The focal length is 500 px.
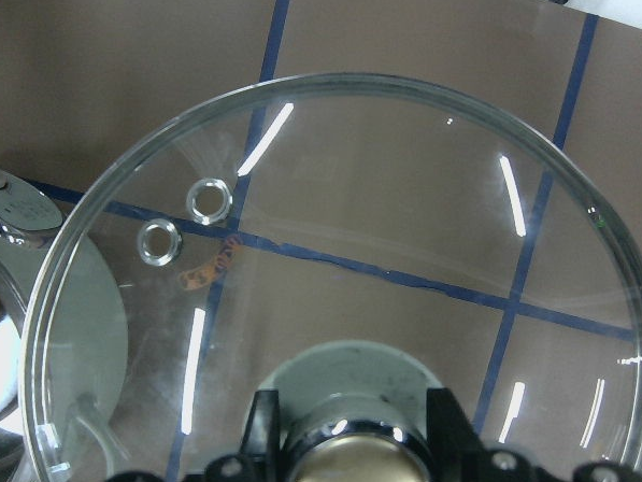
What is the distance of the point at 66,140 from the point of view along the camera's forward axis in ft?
1.265

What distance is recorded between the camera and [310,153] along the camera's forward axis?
39.6 cm

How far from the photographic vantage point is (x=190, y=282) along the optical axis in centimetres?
36.2

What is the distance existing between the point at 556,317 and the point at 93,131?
0.404m

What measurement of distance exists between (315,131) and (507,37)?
17.1 cm

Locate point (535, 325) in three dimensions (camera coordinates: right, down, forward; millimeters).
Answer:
(178, 70, 417)

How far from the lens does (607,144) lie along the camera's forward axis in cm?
41.2

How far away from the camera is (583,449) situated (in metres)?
0.427

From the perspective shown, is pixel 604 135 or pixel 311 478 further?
pixel 604 135

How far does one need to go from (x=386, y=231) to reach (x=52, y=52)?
0.970 ft

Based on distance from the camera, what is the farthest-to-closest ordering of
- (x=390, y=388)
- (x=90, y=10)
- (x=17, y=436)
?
(x=90, y=10) → (x=17, y=436) → (x=390, y=388)

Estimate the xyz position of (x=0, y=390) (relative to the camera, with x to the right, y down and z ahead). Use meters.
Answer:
(-0.223, 0.104, 0.344)

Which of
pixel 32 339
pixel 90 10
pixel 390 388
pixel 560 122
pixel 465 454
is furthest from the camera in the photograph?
pixel 560 122

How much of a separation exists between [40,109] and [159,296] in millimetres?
180

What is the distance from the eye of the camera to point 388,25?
0.393 meters

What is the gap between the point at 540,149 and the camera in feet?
0.637

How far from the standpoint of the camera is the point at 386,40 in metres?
0.394

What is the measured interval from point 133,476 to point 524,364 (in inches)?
15.00

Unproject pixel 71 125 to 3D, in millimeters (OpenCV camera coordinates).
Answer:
(-194, -90, 385)

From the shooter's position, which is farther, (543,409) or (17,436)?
(543,409)

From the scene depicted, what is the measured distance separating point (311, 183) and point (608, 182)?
0.808 ft

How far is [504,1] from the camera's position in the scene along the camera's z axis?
0.395m

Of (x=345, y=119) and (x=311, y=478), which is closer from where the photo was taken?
(x=311, y=478)
